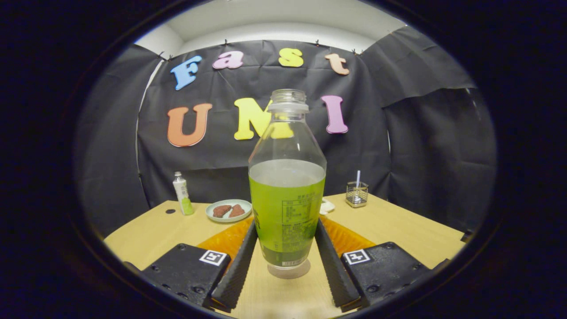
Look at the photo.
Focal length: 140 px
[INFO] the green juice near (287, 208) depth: 4 in
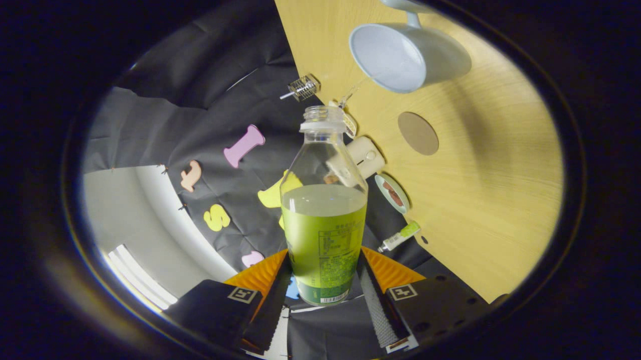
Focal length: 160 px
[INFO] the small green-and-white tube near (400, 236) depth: 22 in
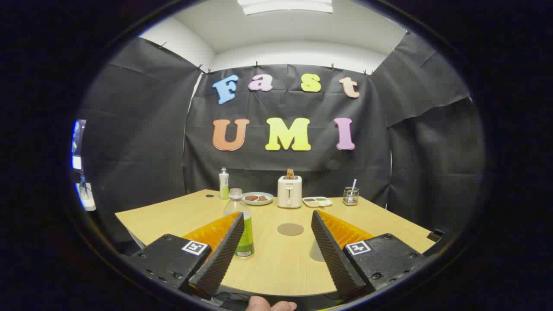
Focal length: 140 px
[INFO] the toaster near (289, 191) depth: 26 in
